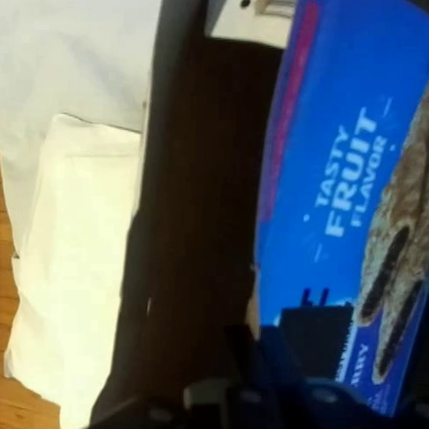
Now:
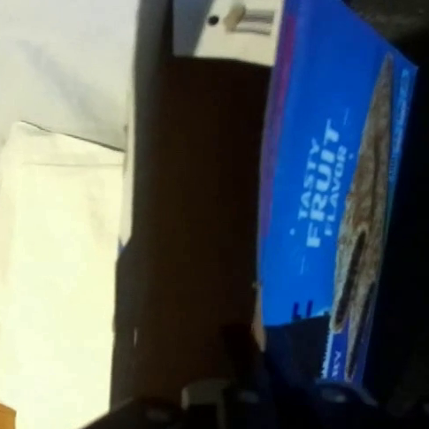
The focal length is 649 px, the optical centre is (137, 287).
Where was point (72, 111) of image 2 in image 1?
[114, 102]
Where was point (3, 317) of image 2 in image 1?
[47, 312]
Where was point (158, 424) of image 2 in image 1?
on the gripper
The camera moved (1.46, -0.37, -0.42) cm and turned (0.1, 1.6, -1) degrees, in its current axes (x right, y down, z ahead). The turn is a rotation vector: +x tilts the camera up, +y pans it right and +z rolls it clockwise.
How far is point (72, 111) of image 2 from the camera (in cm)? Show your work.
In image 1: (114, 102)
Lens distortion: small
Without the rotation = (114, 102) rotated by (-0.1, -1.6, 1) degrees = (99, 102)
Disparity in x = 99 − 72 = 27 px
Pixels from centre = 99 − 137 = -38 px
Depth = (focal length × move right − pixels from centre × move ahead) ÷ disparity = (649 × 1.46 − (-38) × (-0.42)) ÷ 27 = (947.54 − 15.96) ÷ 27 = 931.58 ÷ 27 = 34.5 cm
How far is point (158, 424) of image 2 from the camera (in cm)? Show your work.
In image 1: it moves with the camera, so can't triangulate
Estimated depth ≈ 11.6 cm
